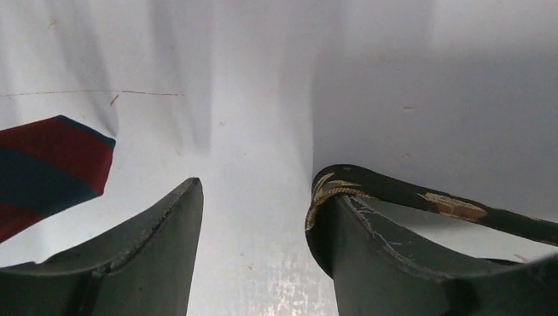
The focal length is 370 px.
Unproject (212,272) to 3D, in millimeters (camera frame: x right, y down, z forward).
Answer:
(-33, 57, 184)

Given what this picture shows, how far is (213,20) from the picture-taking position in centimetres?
13.9

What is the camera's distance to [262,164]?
0.526ft

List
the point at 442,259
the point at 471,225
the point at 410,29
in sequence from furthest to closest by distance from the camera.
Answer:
the point at 471,225, the point at 410,29, the point at 442,259

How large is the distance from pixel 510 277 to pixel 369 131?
0.371 ft

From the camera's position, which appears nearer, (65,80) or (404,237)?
(404,237)

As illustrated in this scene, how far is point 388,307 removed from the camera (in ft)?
0.24

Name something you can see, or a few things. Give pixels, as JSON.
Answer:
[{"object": "striped tie", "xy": [3, 174]}]

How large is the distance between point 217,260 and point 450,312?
5.57 inches

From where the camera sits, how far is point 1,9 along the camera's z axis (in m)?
0.14

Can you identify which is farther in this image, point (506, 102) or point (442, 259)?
point (506, 102)

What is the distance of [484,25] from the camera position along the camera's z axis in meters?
0.14

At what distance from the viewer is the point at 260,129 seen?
0.506ft

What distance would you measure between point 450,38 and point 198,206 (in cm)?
11.4

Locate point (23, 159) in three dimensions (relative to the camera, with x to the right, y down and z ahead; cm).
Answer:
(-8.4, 0.0, 11.7)

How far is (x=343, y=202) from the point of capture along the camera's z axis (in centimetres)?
11.7

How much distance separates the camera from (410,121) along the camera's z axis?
0.15 m

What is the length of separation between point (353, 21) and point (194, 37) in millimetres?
61
